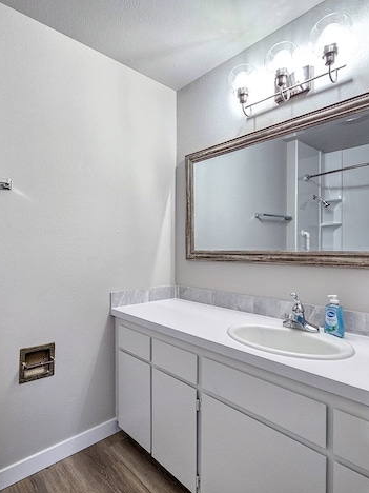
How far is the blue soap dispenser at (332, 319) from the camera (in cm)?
121.0
